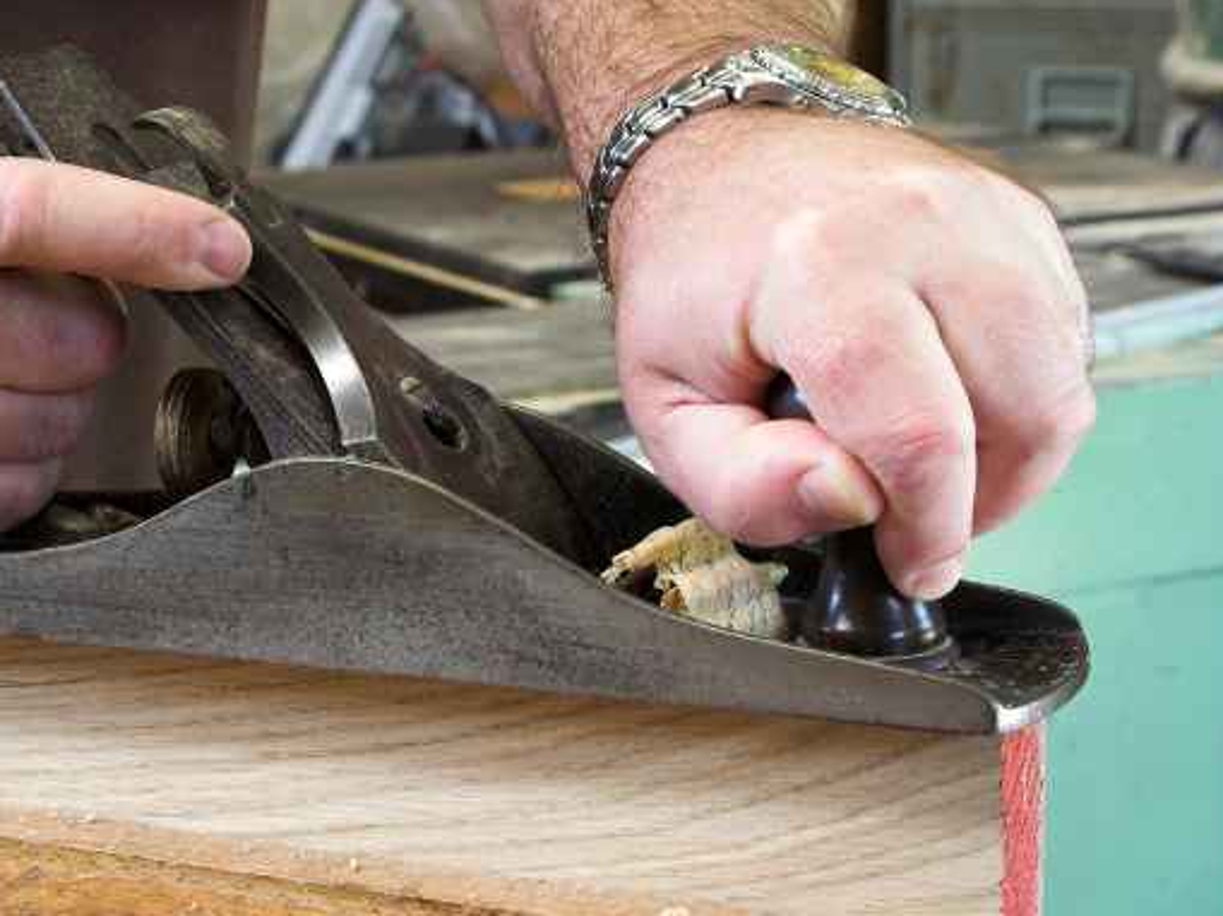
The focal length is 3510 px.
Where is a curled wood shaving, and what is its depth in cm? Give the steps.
Position in the image: (705, 580)
Opposite edges: (623, 551), (782, 609)
Size in pixels = √((782 - 623)² + (609 - 551)²) = 169 px
Physical size ≈ 3.7 cm
Distance from the camera = focal length · physical size / size in pixels = 3510 · 3.7 / 169 = 76.8 cm
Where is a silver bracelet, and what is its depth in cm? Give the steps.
Position in the image: (729, 90)
Opposite edges: (592, 171), (858, 68)
Size in pixels = √((858 - 592)² + (171 - 68)²) = 285 px
Physical size ≈ 6.9 cm
Distance from the camera = focal length · physical size / size in pixels = 3510 · 6.9 / 285 = 85.0 cm
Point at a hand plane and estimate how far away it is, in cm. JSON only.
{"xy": [361, 503], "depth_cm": 77.0}
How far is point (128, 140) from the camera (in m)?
0.85
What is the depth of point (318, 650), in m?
0.76
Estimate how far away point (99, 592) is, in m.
0.78
